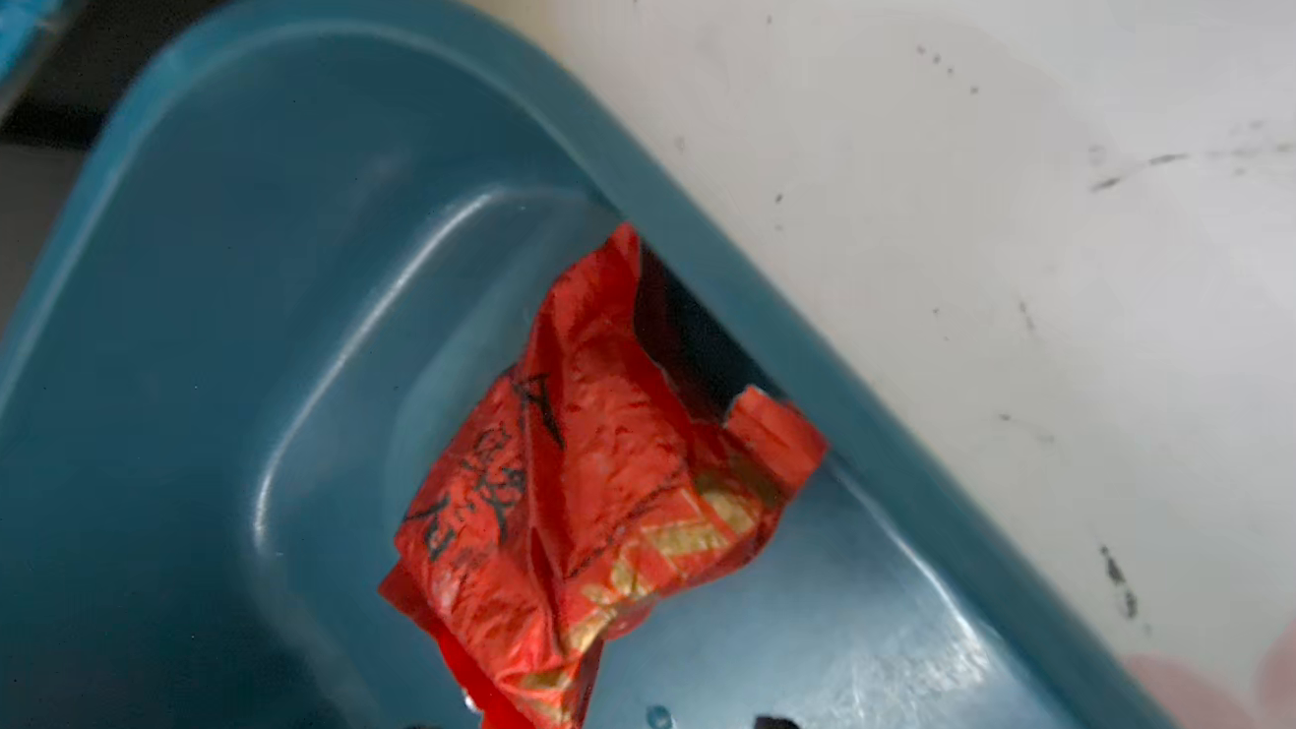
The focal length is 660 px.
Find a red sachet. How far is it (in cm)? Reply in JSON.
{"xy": [596, 500], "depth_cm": 10.8}
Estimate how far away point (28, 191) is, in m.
0.129
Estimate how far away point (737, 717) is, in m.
0.144
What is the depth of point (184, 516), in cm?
15.4
